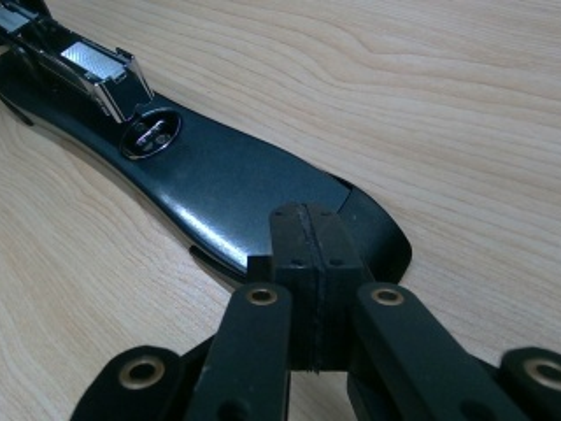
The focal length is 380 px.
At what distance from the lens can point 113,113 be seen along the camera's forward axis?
0.137 metres

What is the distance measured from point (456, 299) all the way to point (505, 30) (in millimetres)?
137

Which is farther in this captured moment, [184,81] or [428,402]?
[184,81]

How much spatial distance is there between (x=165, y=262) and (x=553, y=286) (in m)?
0.125

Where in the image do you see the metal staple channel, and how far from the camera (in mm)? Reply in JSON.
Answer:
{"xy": [93, 65], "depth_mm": 136}

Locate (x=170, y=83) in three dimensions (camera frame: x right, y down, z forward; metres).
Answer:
(-0.058, -0.067, 0.198)

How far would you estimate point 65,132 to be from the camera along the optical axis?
6.57 inches

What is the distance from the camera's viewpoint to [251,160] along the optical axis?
139 millimetres

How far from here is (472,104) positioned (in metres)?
0.157

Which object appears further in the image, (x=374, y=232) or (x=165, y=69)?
(x=165, y=69)

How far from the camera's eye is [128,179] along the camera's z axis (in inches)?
5.80

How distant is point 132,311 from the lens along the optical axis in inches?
5.10

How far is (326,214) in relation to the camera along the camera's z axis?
0.306ft

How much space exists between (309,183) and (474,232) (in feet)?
0.188

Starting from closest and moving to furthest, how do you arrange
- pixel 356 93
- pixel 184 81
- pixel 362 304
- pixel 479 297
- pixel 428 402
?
pixel 428 402 < pixel 362 304 < pixel 479 297 < pixel 356 93 < pixel 184 81

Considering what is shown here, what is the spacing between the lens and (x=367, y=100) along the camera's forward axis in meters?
0.168

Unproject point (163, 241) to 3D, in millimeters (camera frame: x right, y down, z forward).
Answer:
(-44, 12, 143)

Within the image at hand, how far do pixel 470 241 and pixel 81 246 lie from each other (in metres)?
0.142
